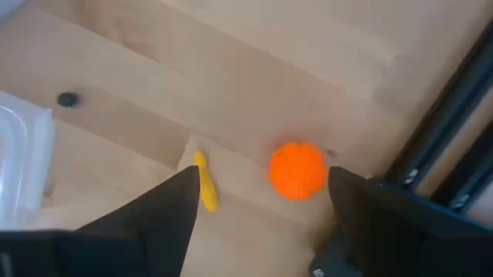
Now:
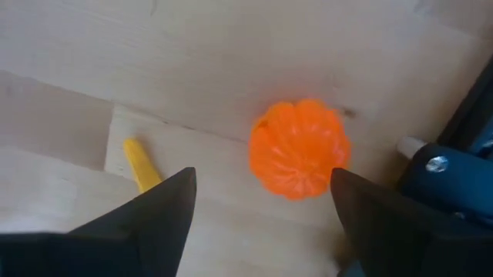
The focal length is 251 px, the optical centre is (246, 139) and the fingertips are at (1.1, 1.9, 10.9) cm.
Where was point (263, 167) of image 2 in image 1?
[277, 179]
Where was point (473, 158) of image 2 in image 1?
[397, 187]
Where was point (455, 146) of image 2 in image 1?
[390, 179]
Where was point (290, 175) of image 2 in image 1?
[292, 183]
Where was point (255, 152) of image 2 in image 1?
[273, 170]
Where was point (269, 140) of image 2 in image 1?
[282, 163]
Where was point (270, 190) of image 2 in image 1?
[280, 193]
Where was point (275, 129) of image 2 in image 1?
[286, 158]
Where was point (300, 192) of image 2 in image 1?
[297, 196]
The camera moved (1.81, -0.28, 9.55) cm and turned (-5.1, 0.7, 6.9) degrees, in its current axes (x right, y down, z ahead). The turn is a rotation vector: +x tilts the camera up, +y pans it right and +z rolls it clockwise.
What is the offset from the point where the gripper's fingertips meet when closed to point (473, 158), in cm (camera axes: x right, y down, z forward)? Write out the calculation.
Same point in image 1: (397, 187)
Lens distortion: small
Without the rotation = (397, 187) rotated by (5.1, -0.7, -6.9) degrees = (395, 146)
Disparity in x = 395 - 473 = -78 px
Pixels from centre = 395 - 246 = 149 px
Depth = (focal length * move right - pixels from centre * move ahead) / disparity = (251 * 1.81 - 149 * 9.55) / (-78) = (454.31 - 1422.95) / (-78) = -968.64 / (-78) = 12.4 cm
Right of the camera ≈ 11.4 cm
Down from the camera ≈ 0.9 cm
From the fingertips = (right, down, depth) - fingertips = (11.4, 0.9, 12.4) - (1.1, 1.9, 10.9) = (10.3, -1.0, 1.5) cm
If I closed now, would that point be between the fingertips? no
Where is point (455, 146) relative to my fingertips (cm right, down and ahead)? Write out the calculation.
Same point in image 1: (390, 179)
Lens distortion: small
Without the rotation = (390, 179) rotated by (5.1, -0.7, -6.9) degrees = (387, 139)
Disparity in x = 387 - 455 = -68 px
Pixels from centre = 387 - 246 = 141 px
Depth = (focal length * move right - pixels from centre * move ahead) / disparity = (251 * 1.81 - 141 * 9.55) / (-68) = (454.31 - 1346.55) / (-68) = -892.24 / (-68) = 13.1 cm
Right of the camera ≈ 11.1 cm
Down from the camera ≈ 0.4 cm
From the fingertips = (right, down, depth) - fingertips = (11.1, 0.4, 13.1) - (1.1, 1.9, 10.9) = (10.0, -1.5, 2.2) cm
If I closed now, would that point be between the fingertips? no
